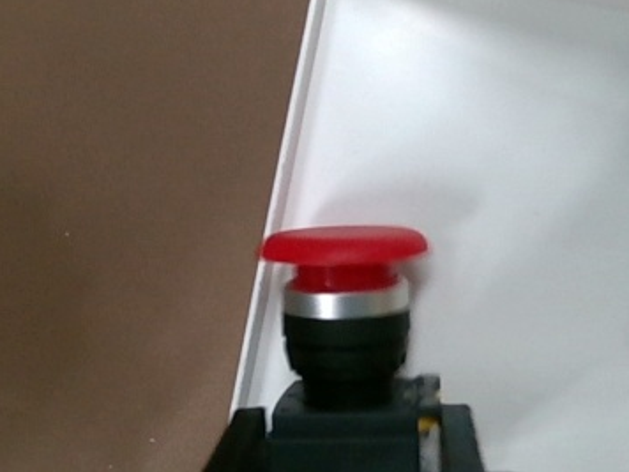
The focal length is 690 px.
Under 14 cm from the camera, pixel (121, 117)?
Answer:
nope
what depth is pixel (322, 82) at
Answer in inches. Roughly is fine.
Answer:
around 7 in
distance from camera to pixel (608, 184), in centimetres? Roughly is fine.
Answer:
around 16 cm
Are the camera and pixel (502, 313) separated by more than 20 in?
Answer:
nope
